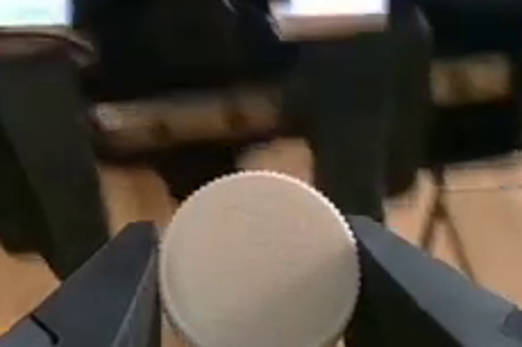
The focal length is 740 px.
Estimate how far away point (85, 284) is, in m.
0.08
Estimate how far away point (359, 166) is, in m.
0.16
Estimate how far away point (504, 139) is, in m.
0.18
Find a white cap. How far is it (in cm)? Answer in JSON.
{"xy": [259, 255], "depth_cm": 9.0}
